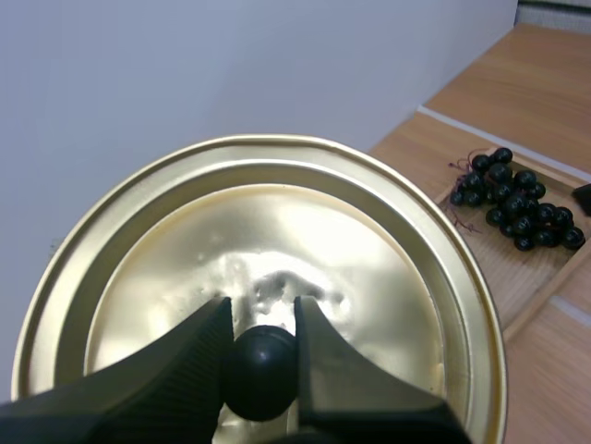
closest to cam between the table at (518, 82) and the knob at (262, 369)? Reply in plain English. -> The nearer one is the knob.
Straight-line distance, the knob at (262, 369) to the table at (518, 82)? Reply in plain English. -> My estimate is 62.1 cm.
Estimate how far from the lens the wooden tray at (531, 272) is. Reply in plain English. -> 38.0 cm, roughly.
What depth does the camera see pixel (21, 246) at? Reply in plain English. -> Estimated at 31.5 cm.
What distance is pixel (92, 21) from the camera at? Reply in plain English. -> 26.1 cm from the camera.
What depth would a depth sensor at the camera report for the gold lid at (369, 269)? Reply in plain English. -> About 15.1 cm from the camera.
